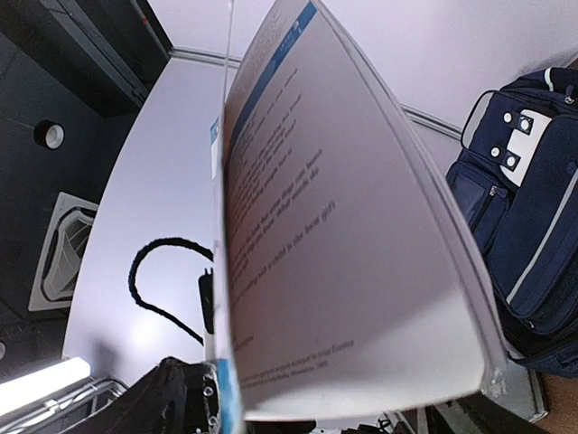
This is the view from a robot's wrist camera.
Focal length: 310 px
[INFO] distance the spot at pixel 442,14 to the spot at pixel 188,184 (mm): 678
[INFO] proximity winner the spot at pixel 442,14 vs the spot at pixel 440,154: spot at pixel 442,14
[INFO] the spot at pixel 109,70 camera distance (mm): 2106
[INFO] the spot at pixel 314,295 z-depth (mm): 78
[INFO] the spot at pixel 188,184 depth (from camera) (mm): 736
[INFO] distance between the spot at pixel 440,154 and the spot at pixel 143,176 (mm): 799
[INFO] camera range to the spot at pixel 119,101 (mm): 2469
